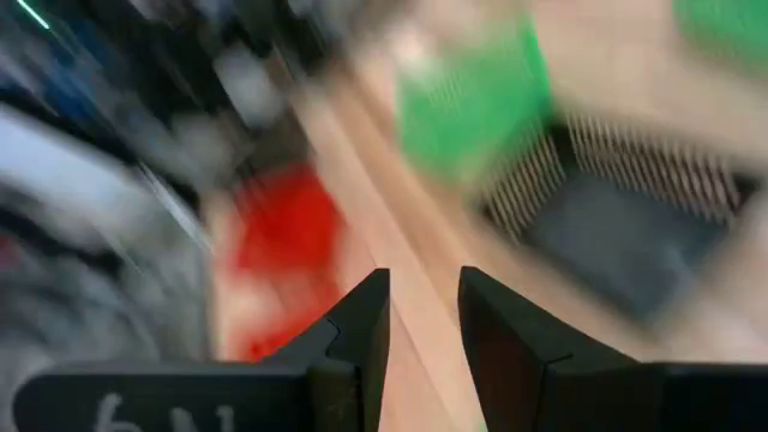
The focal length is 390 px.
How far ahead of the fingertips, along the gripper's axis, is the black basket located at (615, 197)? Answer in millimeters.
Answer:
181 mm
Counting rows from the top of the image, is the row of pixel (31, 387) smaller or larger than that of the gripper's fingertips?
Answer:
Larger
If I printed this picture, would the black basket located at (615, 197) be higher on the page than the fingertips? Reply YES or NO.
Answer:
YES
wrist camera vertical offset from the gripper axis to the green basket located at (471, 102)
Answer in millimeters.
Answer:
Up: 29 mm
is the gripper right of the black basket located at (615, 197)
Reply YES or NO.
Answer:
NO
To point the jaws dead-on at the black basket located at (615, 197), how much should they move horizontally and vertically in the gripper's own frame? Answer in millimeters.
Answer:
Right: 160 mm, down: 31 mm
